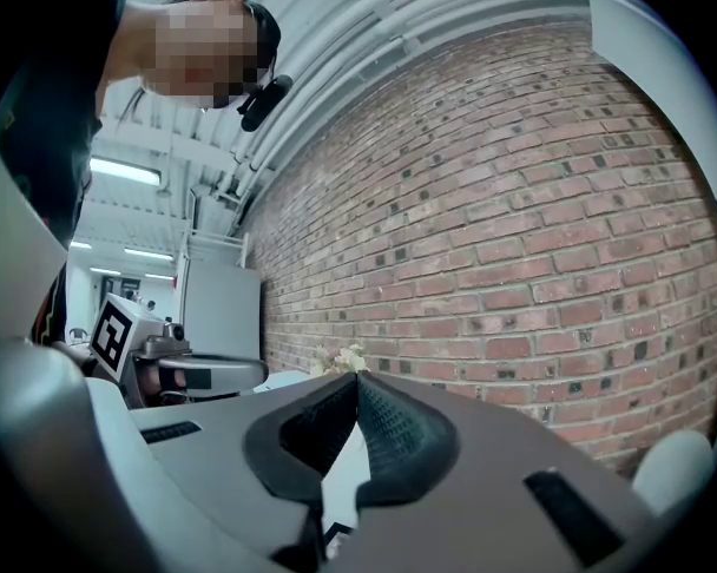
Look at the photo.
The depth of the surface at (204, 327) is 91 centimetres.
The vector from the surface at (241, 251) to the surface at (389, 307) has a length of 185 centimetres.
Looking through the camera, the surface at (301, 225) is about 106 centimetres away.
Between the surface at (204, 327) and the surface at (480, 139), the distance is 163 centimetres.
The range from the camera to the surface at (480, 139) is 41 centimetres.
